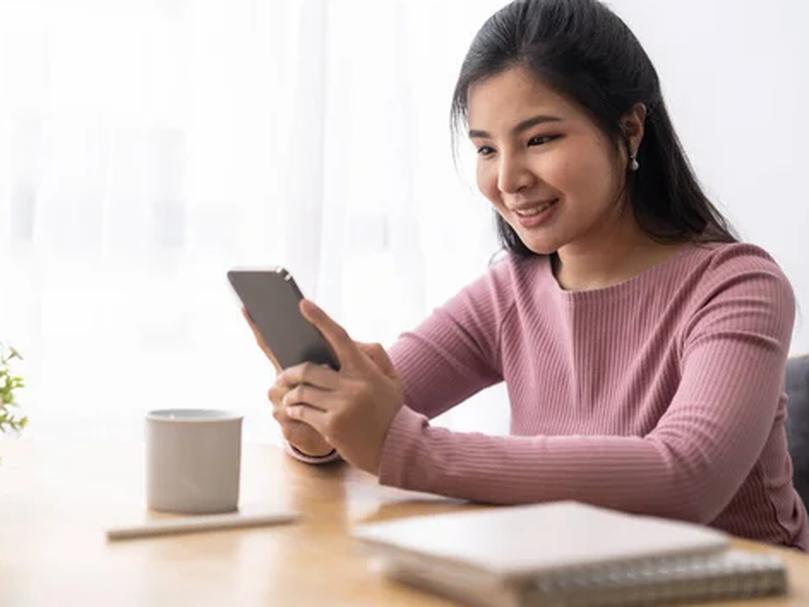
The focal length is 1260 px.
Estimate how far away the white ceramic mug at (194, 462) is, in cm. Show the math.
Endpoints: (194, 408), (194, 514)
True size ≈ 9.5 cm
Size in the image = 514 - 408 = 106 px
Depth = focal length * true size / size in the image = 1260 * 9.5 / 106 = 112.9 cm
